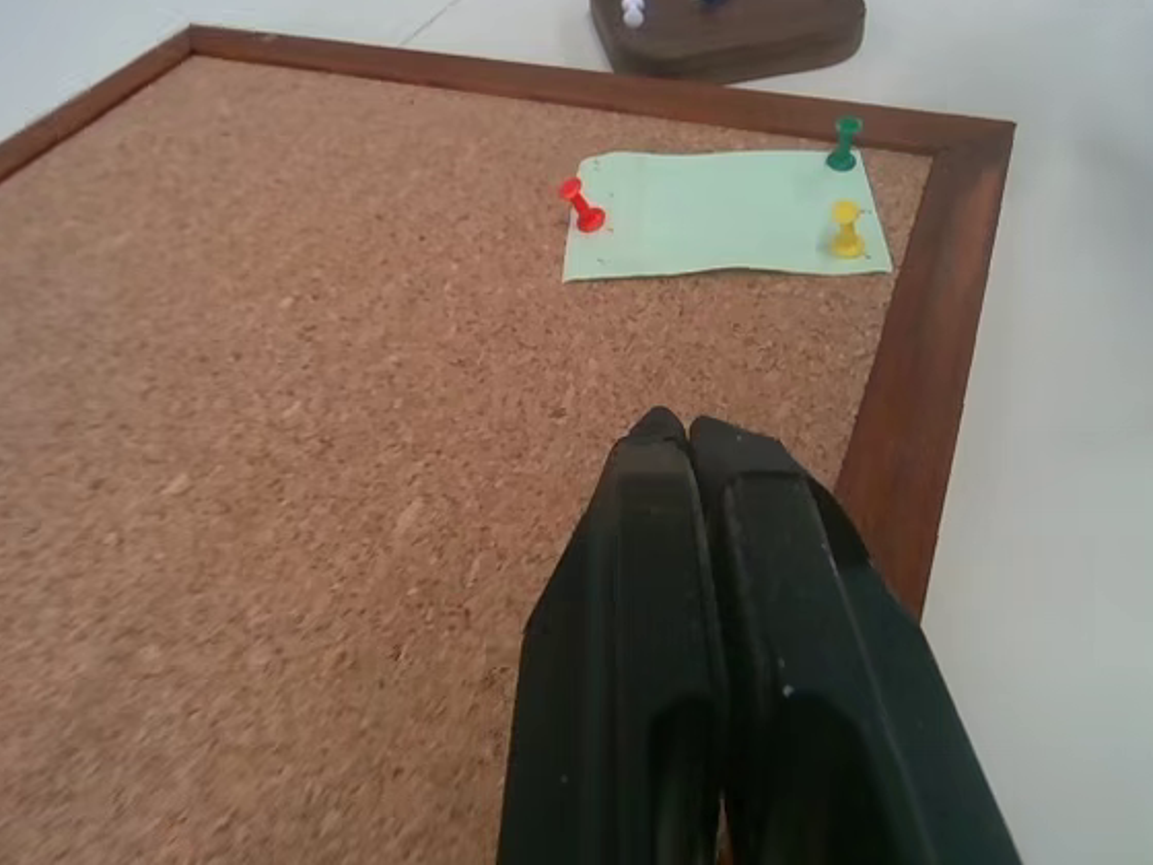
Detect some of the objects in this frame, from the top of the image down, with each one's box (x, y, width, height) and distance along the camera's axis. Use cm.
green push pin: [826, 117, 37, 54]; 20.7 cm
light green paper: [564, 150, 328, 132]; 20.0 cm
red push pin: [560, 177, 45, 56]; 19.8 cm
yellow push pin: [832, 200, 33, 60]; 18.3 cm

